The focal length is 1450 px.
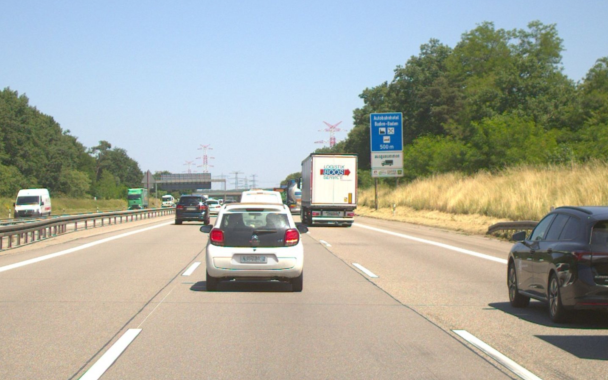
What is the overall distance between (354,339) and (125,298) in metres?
6.35

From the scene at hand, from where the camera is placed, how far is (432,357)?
47.0 feet

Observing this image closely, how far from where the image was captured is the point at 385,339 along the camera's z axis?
52.5 feet

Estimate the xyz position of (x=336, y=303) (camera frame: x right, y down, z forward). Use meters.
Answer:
(0.48, 1.65, 21.31)

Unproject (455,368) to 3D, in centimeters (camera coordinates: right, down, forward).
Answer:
(140, 163, 1341)

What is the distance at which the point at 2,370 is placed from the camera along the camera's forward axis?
12.8 meters

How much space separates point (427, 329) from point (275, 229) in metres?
5.38

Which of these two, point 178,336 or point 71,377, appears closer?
point 71,377

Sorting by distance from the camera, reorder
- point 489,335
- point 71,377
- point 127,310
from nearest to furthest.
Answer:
point 71,377, point 489,335, point 127,310

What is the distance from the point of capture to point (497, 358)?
14.4 metres

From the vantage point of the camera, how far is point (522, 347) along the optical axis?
15346 mm

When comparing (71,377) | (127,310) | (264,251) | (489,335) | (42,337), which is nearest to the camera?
(71,377)

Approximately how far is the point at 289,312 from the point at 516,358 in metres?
5.94

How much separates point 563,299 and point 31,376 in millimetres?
8418

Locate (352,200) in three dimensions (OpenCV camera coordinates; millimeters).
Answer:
(2631, 592, 79070)

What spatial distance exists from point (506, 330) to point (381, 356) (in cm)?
327

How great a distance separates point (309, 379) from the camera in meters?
12.4

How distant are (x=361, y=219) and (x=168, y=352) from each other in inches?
2560

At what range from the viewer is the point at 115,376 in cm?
1241

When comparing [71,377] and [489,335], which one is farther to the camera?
[489,335]

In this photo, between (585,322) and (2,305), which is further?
(2,305)

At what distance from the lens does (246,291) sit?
24.0m

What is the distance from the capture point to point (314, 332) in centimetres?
1698
